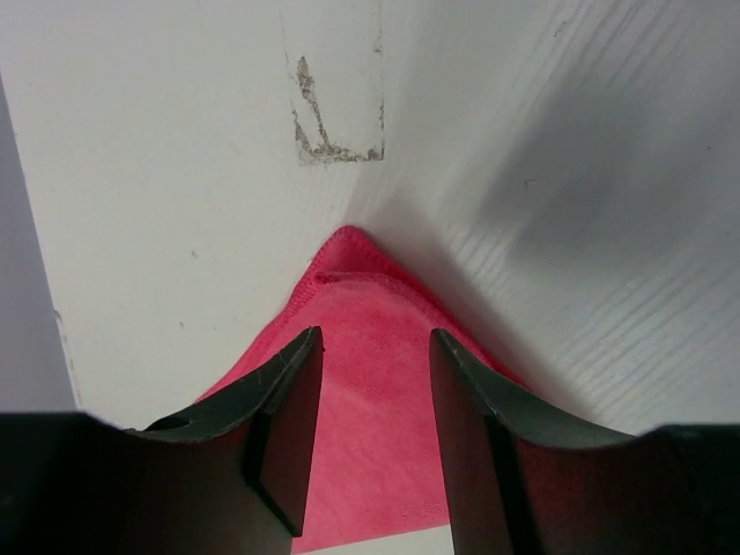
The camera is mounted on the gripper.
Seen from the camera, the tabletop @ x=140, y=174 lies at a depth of 268 millimeters.
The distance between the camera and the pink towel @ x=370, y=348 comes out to 216 millimeters.
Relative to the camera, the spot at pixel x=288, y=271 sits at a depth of 234 millimeters.
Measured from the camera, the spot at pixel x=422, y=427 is 221 millimeters away.
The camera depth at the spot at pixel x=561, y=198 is 144 millimeters.
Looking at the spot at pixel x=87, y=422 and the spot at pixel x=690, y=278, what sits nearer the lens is the spot at pixel x=87, y=422.
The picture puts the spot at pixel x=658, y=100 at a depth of 119 millimeters.
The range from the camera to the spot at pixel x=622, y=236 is 139 millimeters.
